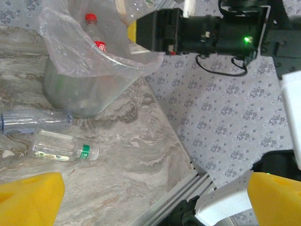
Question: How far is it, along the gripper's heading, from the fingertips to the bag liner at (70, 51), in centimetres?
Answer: about 31.4 cm

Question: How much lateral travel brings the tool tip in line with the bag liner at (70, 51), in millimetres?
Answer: left: 170 mm

